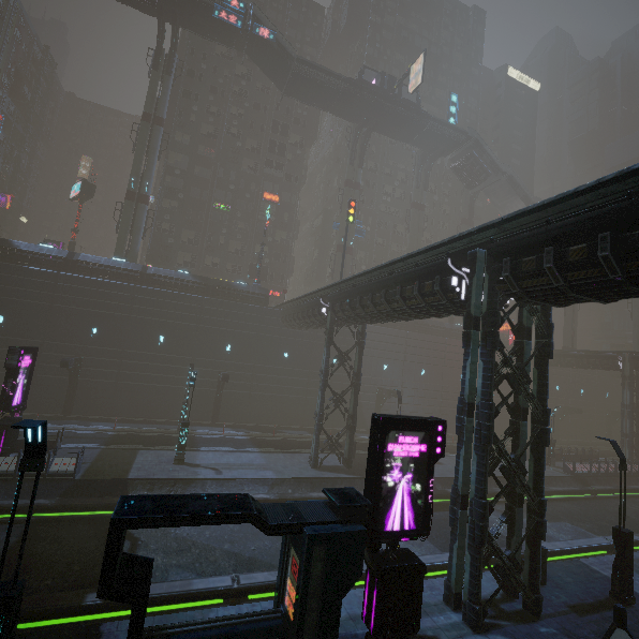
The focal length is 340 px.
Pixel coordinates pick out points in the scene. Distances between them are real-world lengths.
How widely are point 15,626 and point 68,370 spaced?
25485 mm

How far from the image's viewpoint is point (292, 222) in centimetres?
4956

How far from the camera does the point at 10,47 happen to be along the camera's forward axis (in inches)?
2304

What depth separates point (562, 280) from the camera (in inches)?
364

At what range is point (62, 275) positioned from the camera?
29.7 metres

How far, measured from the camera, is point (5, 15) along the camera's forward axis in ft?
181

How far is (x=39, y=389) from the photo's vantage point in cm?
2885

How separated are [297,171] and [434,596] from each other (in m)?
50.2

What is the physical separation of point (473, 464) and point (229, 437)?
71.7 ft

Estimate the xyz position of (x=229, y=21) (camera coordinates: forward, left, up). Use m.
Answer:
(33.91, 8.99, 29.84)

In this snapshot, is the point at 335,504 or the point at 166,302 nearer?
the point at 335,504

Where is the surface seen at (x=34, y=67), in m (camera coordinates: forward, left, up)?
(68.13, 57.12, 50.71)

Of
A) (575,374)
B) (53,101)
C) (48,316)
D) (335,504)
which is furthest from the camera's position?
(53,101)

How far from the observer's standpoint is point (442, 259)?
13169 millimetres

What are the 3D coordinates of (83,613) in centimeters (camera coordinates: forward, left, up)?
(1019, 691, -859)

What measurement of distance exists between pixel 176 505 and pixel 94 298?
2903 cm

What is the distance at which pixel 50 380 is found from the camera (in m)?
29.0

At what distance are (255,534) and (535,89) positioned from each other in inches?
3546

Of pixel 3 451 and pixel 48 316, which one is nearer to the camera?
pixel 3 451

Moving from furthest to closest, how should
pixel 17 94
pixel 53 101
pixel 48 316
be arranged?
1. pixel 53 101
2. pixel 17 94
3. pixel 48 316

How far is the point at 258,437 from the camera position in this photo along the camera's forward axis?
2962 cm

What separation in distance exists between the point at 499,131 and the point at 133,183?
65.4 metres

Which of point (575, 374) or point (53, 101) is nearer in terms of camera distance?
point (575, 374)
